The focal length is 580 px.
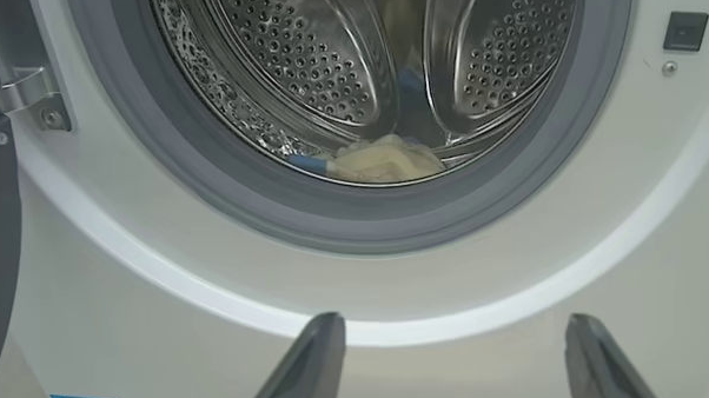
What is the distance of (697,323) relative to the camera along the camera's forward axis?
39.6 centimetres

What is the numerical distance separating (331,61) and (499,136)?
0.13 metres

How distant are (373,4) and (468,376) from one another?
0.29 meters

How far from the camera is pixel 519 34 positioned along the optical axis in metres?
0.36

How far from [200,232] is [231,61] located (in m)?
0.13

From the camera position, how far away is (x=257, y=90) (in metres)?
0.42

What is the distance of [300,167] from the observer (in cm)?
44.4

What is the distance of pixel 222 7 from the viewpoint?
401mm

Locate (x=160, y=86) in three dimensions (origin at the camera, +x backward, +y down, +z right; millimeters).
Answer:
(-407, -71, -123)

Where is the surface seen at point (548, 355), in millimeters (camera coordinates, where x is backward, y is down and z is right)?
(-435, 123, 151)

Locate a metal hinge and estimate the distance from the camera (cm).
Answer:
(1, 13), 37.2 cm

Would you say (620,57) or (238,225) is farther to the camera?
(238,225)

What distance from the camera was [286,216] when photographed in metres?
0.43

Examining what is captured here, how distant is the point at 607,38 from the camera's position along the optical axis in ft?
1.07

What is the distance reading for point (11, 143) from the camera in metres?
0.38

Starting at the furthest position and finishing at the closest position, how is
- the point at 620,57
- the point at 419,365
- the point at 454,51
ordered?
the point at 419,365 > the point at 454,51 > the point at 620,57

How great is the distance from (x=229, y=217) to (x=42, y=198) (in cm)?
12.1

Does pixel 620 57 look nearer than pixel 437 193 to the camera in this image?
Yes
